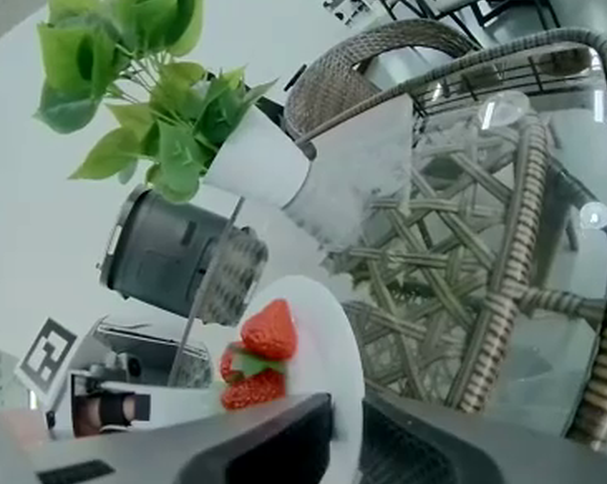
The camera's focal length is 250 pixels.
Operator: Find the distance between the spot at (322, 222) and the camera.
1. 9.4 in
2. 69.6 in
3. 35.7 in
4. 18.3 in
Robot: 1
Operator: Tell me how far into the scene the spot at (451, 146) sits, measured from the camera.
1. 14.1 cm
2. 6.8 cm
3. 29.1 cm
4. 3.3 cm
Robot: 1
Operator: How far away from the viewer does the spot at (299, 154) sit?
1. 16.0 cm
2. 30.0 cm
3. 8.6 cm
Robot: 2
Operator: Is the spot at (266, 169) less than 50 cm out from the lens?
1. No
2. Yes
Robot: 2
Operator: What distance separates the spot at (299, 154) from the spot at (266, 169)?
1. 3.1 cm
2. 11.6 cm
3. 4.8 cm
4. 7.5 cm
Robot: 3
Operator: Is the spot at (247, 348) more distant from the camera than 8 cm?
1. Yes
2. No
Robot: 1
